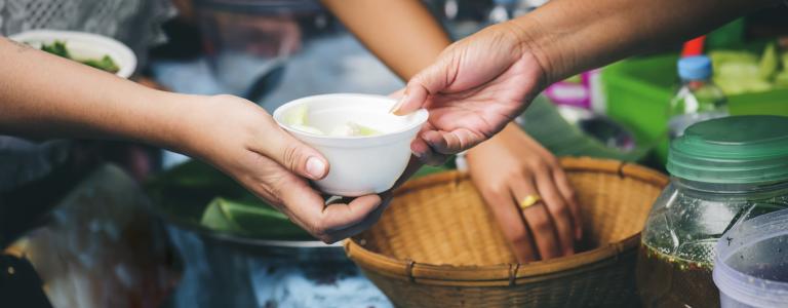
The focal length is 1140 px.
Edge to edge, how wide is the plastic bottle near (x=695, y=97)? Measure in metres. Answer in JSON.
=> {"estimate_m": 0.060}
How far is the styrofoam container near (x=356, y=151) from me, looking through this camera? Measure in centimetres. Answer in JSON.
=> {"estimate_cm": 87.8}
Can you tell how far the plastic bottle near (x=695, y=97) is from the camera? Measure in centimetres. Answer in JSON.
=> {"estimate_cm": 134.2}
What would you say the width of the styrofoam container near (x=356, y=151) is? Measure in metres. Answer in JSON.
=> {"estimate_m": 0.112}
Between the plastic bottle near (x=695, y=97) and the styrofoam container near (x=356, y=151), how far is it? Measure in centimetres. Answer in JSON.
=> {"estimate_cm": 60.6}
